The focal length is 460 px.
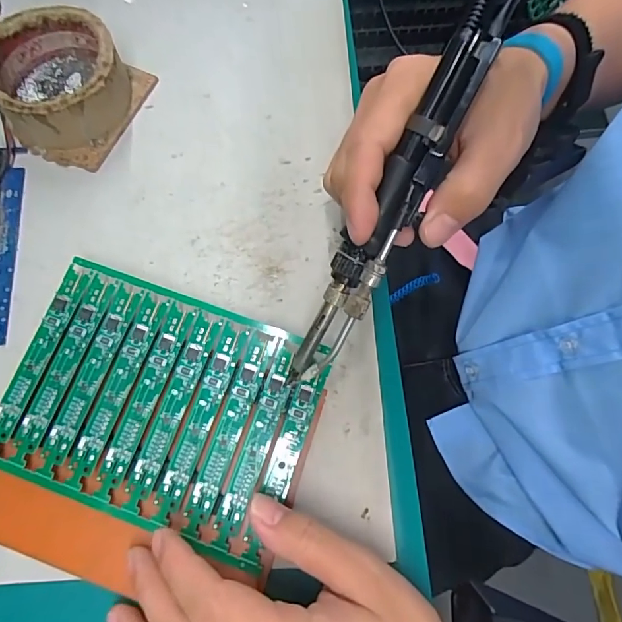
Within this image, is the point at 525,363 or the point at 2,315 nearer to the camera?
the point at 2,315

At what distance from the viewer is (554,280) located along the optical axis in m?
0.348

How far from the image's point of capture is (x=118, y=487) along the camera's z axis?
24.3 cm

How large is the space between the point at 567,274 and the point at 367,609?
0.263 meters

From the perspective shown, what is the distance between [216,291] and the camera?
0.283 meters

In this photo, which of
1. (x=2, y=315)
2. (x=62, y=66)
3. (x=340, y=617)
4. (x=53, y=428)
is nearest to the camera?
(x=340, y=617)

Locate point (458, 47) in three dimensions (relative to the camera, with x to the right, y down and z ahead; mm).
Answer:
(64, -116, 196)

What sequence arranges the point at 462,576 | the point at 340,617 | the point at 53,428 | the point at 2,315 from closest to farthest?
the point at 340,617, the point at 53,428, the point at 2,315, the point at 462,576

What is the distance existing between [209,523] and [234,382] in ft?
0.238

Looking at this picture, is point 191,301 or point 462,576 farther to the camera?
point 462,576

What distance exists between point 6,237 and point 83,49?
5.82 inches

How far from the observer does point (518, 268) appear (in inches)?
14.78

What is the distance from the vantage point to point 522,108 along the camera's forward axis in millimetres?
222

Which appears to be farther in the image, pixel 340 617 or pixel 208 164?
pixel 208 164

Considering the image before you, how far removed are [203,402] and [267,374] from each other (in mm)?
38

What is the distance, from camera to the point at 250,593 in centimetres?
19.7

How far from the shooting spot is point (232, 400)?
25.4 cm

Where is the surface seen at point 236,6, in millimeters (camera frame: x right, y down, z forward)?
(-57, -235, 339)

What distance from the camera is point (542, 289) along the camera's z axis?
0.356m

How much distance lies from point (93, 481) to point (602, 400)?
1.076 ft

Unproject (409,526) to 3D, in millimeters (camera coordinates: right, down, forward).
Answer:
(54, 119, 259)

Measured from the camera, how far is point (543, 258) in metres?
0.356

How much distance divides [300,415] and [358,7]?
0.648 m
